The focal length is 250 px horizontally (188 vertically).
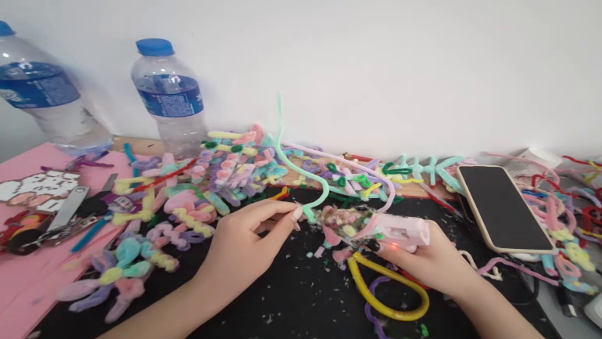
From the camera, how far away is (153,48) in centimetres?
25.5

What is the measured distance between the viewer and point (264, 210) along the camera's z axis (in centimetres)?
27.2

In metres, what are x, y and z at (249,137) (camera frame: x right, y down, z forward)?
(-0.071, -0.063, 0.356)

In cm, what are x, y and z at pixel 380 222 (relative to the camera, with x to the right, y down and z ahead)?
(7.5, 6.4, 23.9)

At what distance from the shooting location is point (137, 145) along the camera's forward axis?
1.458 ft

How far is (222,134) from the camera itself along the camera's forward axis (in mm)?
364

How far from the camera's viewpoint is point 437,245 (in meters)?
0.256

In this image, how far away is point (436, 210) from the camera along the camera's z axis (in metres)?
0.378

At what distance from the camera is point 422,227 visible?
227mm

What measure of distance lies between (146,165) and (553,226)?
584 mm

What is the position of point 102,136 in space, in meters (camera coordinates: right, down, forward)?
(-0.291, -0.071, 0.408)

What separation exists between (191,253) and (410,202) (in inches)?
11.90

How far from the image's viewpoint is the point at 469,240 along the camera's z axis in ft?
1.126

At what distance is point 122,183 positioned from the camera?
36.9cm

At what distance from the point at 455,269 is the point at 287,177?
10.10 inches

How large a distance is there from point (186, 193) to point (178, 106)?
0.145m

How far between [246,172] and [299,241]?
134 millimetres
